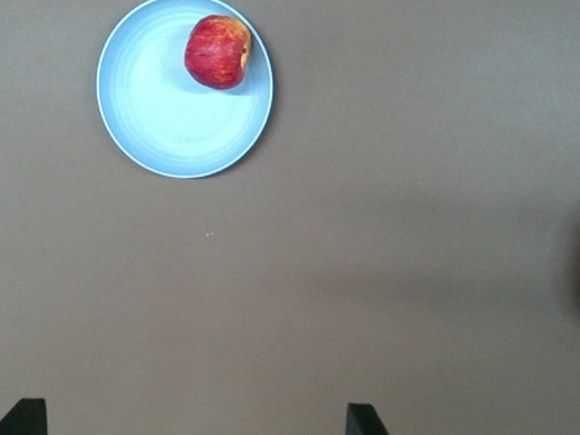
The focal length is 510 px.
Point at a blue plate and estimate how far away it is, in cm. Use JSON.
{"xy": [182, 129], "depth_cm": 59.3}
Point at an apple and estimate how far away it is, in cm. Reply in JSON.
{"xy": [217, 50], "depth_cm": 50.2}
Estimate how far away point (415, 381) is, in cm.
64.5
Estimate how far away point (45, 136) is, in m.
0.615
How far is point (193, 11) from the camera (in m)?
0.559
